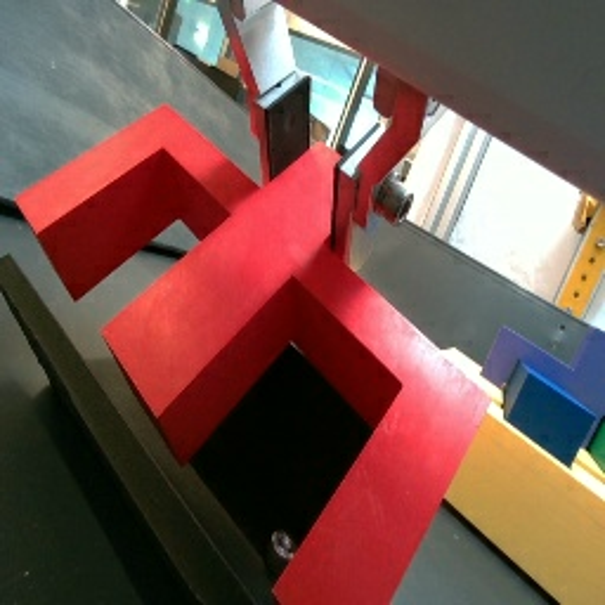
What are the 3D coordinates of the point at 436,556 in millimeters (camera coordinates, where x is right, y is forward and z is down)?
(71, 184, 96)

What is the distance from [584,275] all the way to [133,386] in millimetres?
601

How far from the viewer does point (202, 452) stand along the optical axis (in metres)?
0.14

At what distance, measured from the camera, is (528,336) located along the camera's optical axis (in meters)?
0.48

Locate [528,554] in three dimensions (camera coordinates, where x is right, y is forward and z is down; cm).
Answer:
(13.3, 20.8, 10.8)

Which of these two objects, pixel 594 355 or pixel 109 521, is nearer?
pixel 109 521

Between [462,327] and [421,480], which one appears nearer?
[421,480]

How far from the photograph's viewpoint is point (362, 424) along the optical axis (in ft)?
0.44

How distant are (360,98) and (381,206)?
3042 millimetres

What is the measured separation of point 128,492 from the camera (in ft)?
0.24

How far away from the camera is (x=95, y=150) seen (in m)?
0.14

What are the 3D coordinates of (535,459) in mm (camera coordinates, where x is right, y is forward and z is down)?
(137, 209, 68)

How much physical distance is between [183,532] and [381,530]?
0.04 metres

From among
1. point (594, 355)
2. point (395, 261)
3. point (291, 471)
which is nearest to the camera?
point (291, 471)

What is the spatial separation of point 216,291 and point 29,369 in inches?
3.40

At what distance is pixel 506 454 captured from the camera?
0.707 ft

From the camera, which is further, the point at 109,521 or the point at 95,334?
the point at 95,334

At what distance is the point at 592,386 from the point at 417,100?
0.33 m

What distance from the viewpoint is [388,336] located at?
109 millimetres

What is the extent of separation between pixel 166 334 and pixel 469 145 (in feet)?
2.00

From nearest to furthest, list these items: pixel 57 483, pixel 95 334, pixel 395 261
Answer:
pixel 57 483
pixel 95 334
pixel 395 261

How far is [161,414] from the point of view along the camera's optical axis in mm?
97

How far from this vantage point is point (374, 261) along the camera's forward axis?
58.0 cm
